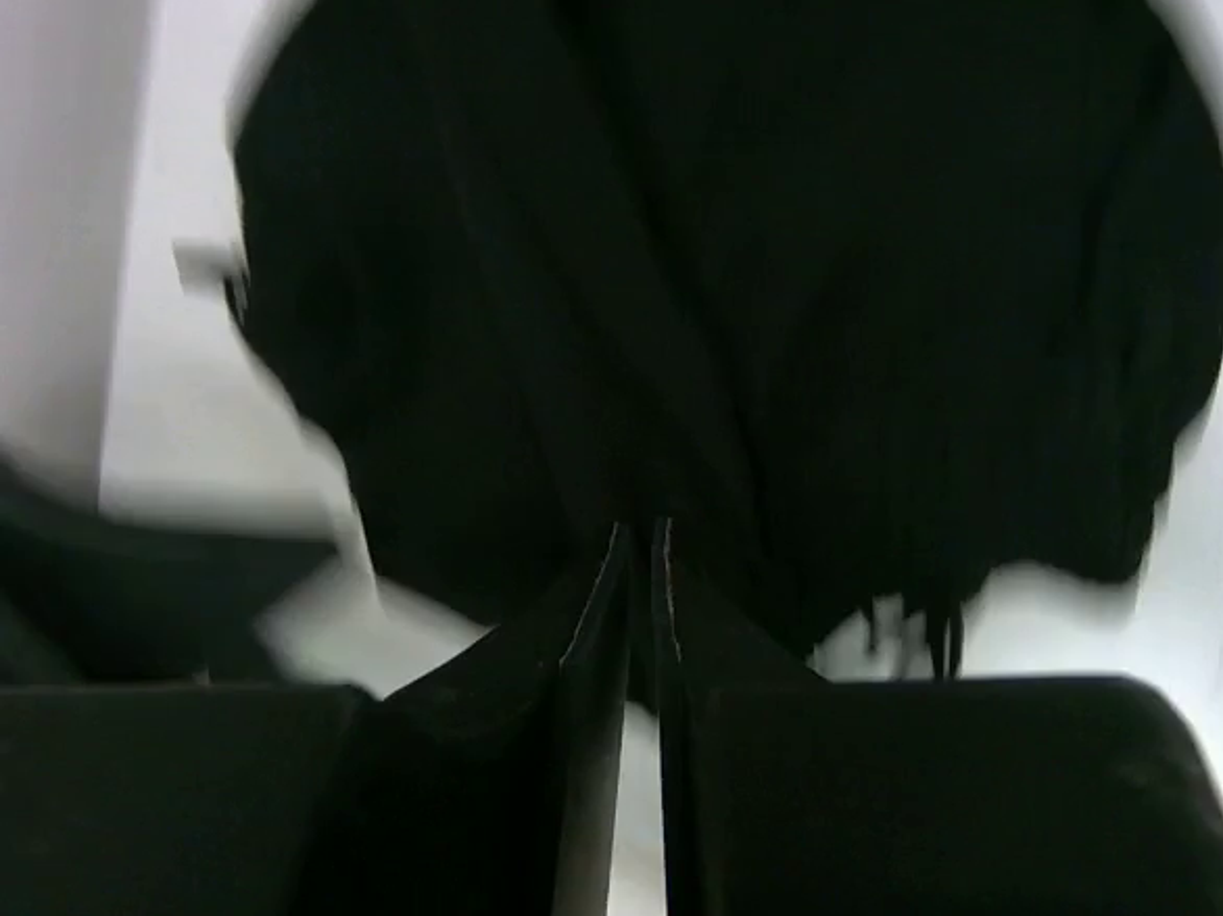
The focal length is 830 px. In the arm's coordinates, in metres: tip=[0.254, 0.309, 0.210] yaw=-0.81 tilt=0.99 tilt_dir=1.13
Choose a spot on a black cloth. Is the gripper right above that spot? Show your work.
Black cloth: pixel (808, 243)
Spot straight below the gripper: (884, 490)
Error right in the picture ~ -0.024 m
Error up in the picture ~ 0.091 m
Picture right, in the arm's axes = (cos(yaw), sin(yaw)) = (cos(-0.81), sin(-0.81)) = (0.689, -0.724)
Picture up, in the arm's axes = (-sin(yaw), cos(yaw)) = (0.724, 0.689)
Move = error right * picture right + error up * picture up = -0.024 * (0.689, -0.724) + 0.091 * (0.724, 0.689) = (0.049, 0.080) m
Goal = tip + move = (0.254, 0.309) + (0.049, 0.080) = (0.303, 0.389) m
Distance to move = sqrt(0.049**2 + 0.080**2) = 0.094 m
Lined up (within 0.02 m)? 0.094 >= 0.02, so no
